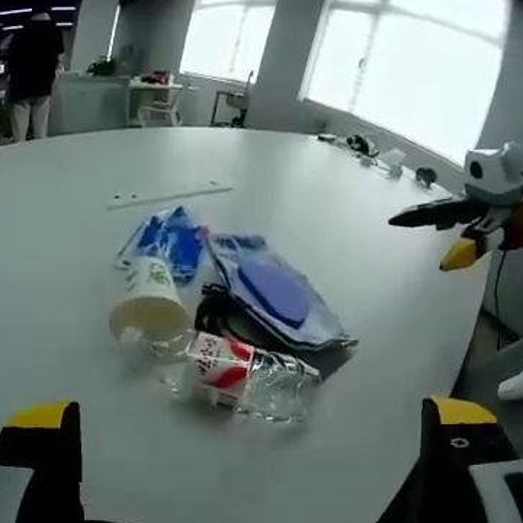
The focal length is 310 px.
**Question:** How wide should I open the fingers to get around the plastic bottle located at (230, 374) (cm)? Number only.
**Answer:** 5.2

